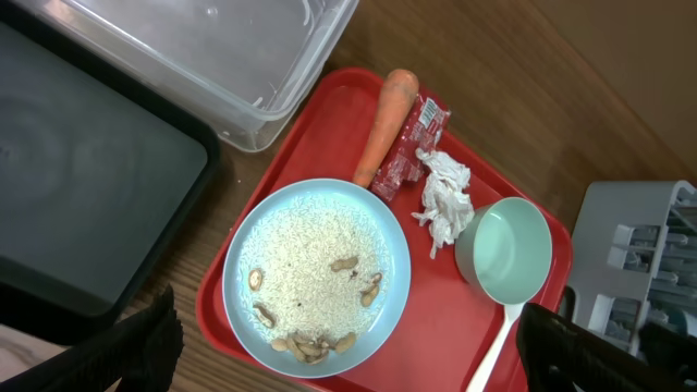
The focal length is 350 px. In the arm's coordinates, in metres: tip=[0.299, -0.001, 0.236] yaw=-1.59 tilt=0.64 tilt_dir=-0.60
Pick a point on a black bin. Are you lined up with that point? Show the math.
Black bin: at (88, 207)
Spot straight below the gripper: (245, 249)
Offset right in the picture ≈ -0.124 m
Offset up in the picture ≈ 0.036 m
Picture right, in the arm's axes = (cos(yaw), sin(yaw)) = (cos(-1.59), sin(-1.59)) = (-0.019, -1.000)
Picture up, in the arm's axes = (-sin(yaw), cos(yaw)) = (1.000, -0.019)
Move = offset right × picture right + offset up × picture up = -0.124 × (-0.019, -1.000) + 0.036 × (1.000, -0.019) = (0.038, 0.123) m
Target = tip + move = (0.299, -0.001) + (0.038, 0.123) = (0.337, 0.122) m
Length of the move = √(0.038² + 0.123²) = 0.129 m
Lined up (within 0.02 m)? 0.129 ≥ 0.02, so no
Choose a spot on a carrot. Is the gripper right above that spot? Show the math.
Carrot: at (383, 123)
Spot straight below the gripper: (245, 249)
Offset right in the picture ≈ 0.126 m
Offset up in the picture ≈ 0.124 m
Picture right, in the arm's axes = (cos(yaw), sin(yaw)) = (cos(-1.59), sin(-1.59)) = (-0.019, -1.000)
Picture up, in the arm's axes = (-sin(yaw), cos(yaw)) = (1.000, -0.019)
Move = offset right × picture right + offset up × picture up = 0.126 × (-0.019, -1.000) + 0.124 × (1.000, -0.019) = (0.122, -0.128) m
Target = tip + move = (0.299, -0.001) + (0.122, -0.128) = (0.421, -0.129) m
Length of the move = √(0.122² + (-0.128)²) = 0.177 m
Lined up (within 0.02 m)? 0.177 ≥ 0.02, so no
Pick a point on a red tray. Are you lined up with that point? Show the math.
Red tray: at (437, 338)
Spot straight below the gripper: (245, 249)
Offset right in the picture ≈ 0.215 m
Offset up in the picture ≈ -0.106 m
Picture right, in the arm's axes = (cos(yaw), sin(yaw)) = (cos(-1.59), sin(-1.59)) = (-0.019, -1.000)
Picture up, in the arm's axes = (-sin(yaw), cos(yaw)) = (1.000, -0.019)
Move = offset right × picture right + offset up × picture up = 0.215 × (-0.019, -1.000) + (-0.106) × (1.000, -0.019) = (-0.110, -0.213) m
Target = tip + move = (0.299, -0.001) + (-0.110, -0.213) = (0.189, -0.214) m
Length of the move = √((-0.110)² + (-0.213)²) = 0.240 m
Lined up (within 0.02 m)? 0.240 ≥ 0.02, so no
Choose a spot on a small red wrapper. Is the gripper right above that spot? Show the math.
Small red wrapper: at (419, 137)
Spot straight below the gripper: (245, 249)
Offset right in the picture ≈ 0.172 m
Offset up in the picture ≈ 0.116 m
Picture right, in the arm's axes = (cos(yaw), sin(yaw)) = (cos(-1.59), sin(-1.59)) = (-0.019, -1.000)
Picture up, in the arm's axes = (-sin(yaw), cos(yaw)) = (1.000, -0.019)
Move = offset right × picture right + offset up × picture up = 0.172 × (-0.019, -1.000) + 0.116 × (1.000, -0.019) = (0.113, -0.174) m
Target = tip + move = (0.299, -0.001) + (0.113, -0.174) = (0.412, -0.175) m
Length of the move = √(0.113² + (-0.174)²) = 0.207 m
Lined up (within 0.02 m)? 0.207 ≥ 0.02, so no
